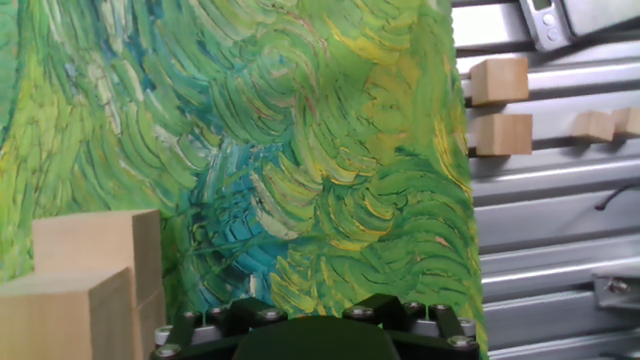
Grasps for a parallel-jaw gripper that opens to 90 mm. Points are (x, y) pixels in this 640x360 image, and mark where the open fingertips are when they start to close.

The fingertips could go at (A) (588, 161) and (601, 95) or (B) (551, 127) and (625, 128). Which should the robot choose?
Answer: A

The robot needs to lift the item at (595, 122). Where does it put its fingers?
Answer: [[584, 149], [596, 106]]

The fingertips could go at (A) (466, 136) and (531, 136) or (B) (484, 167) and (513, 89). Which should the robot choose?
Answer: A

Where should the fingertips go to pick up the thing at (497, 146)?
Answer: [[458, 130], [537, 141]]

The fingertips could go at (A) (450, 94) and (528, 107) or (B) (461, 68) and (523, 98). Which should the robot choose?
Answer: B

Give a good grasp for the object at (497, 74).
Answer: [[444, 85], [539, 86]]

